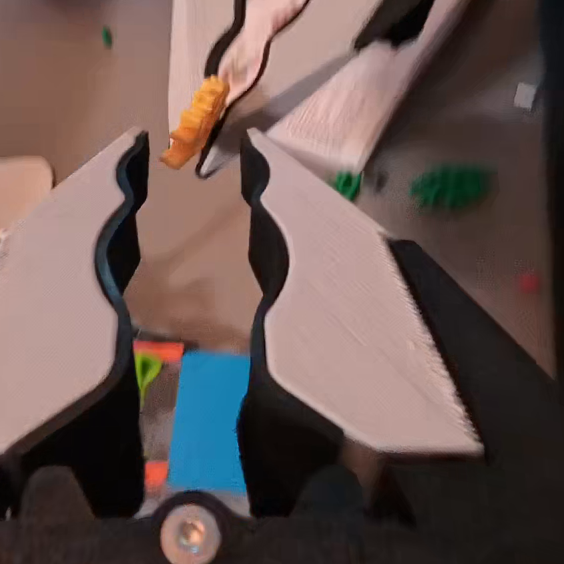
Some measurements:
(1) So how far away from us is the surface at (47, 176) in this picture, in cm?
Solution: Looks like 37.3 cm.
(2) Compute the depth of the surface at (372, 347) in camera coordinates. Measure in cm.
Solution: That's 8.0 cm.
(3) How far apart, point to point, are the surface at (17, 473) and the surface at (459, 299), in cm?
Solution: Around 6.6 cm, point to point.
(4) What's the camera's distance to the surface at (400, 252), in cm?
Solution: I'd say 9.6 cm.
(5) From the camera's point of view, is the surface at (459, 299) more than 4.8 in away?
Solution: No.
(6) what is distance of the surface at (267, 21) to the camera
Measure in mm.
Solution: I'd say 322 mm.
